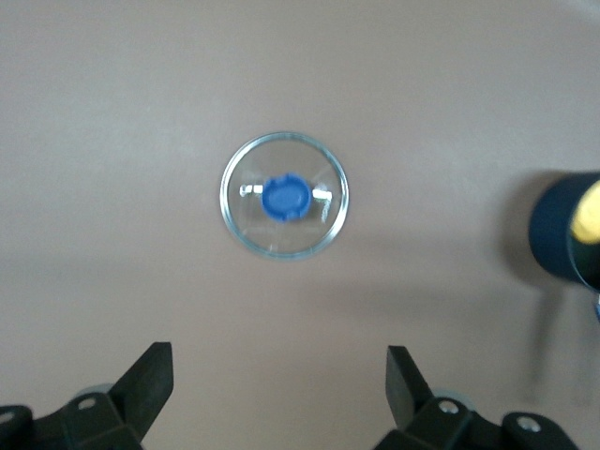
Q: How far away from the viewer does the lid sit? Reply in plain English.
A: Approximately 44.3 centimeters.
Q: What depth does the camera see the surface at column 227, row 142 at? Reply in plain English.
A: About 48.7 centimeters from the camera.
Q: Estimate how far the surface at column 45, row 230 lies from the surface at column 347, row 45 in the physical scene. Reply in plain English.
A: About 47.6 centimeters apart.
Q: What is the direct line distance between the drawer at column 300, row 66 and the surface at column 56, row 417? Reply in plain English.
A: I'd need a view that shows the drawer, and this one doesn't.
